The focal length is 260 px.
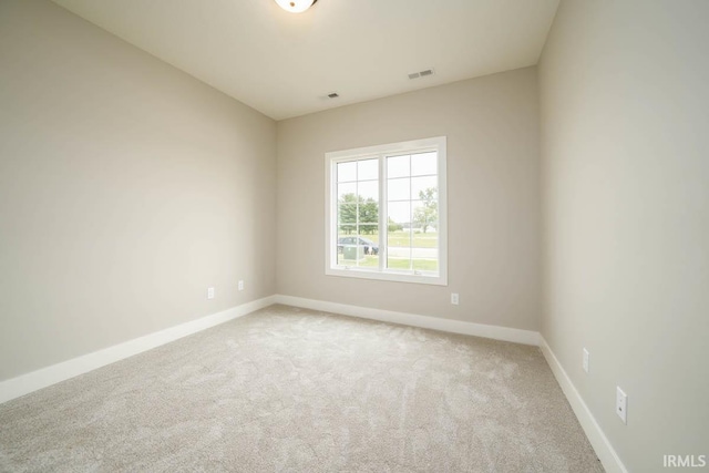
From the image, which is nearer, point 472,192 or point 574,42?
point 574,42

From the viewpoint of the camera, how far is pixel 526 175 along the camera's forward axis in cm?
272

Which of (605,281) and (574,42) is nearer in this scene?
(605,281)

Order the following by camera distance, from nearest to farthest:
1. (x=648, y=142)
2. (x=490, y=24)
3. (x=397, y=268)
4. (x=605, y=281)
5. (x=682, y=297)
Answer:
(x=682, y=297) < (x=648, y=142) < (x=605, y=281) < (x=490, y=24) < (x=397, y=268)

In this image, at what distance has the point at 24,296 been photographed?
189 cm

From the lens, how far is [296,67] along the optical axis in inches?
110

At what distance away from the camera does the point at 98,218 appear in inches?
88.7

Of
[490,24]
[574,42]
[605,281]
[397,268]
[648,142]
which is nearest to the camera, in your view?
[648,142]

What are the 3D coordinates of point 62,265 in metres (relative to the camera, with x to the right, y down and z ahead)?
(-2.29, 0.23, 2.06)

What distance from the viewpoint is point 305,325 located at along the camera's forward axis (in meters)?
3.26

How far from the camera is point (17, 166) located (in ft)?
6.06

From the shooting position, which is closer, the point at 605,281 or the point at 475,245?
the point at 605,281

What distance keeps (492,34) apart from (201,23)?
2.50 metres

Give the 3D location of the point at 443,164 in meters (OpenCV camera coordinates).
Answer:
(1.04, -0.84, 3.08)

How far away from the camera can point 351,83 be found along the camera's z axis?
311 cm

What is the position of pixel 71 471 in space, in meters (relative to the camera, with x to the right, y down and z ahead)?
(-1.37, 1.13, 1.27)

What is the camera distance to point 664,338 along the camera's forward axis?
3.09 feet

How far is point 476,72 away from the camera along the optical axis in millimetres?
2852

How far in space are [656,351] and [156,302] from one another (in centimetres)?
358

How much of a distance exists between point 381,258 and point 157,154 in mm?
2763

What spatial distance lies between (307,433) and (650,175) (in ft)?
6.63

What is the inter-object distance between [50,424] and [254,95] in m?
3.53

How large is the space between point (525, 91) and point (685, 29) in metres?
2.18
